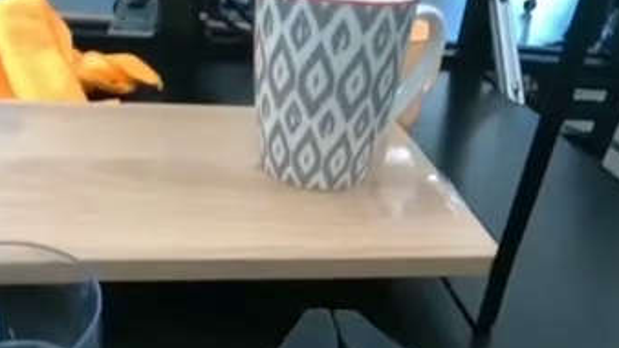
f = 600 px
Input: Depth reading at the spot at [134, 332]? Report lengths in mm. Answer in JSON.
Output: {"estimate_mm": 290}
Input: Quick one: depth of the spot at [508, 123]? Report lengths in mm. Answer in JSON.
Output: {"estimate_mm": 624}
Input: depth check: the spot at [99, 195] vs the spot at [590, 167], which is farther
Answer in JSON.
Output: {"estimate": "spot at [590, 167]"}
